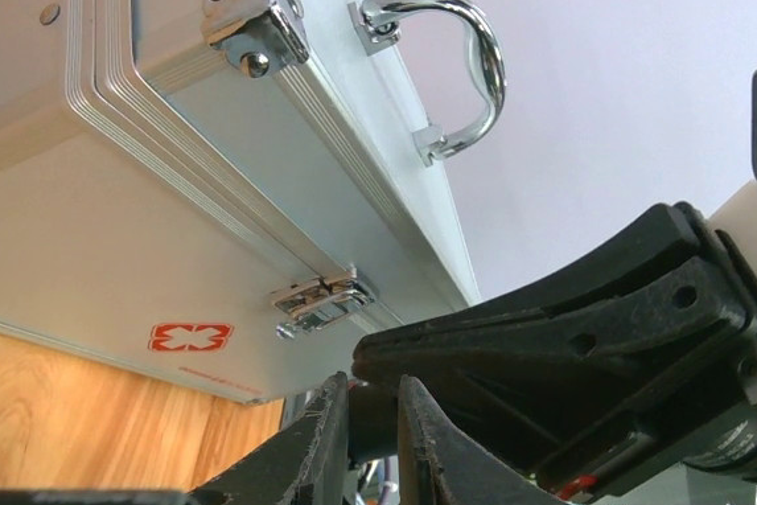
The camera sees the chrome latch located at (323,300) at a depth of twenty-two centimetres.
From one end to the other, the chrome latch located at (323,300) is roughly three centimetres.
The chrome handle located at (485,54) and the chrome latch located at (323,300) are eleven centimetres apart.
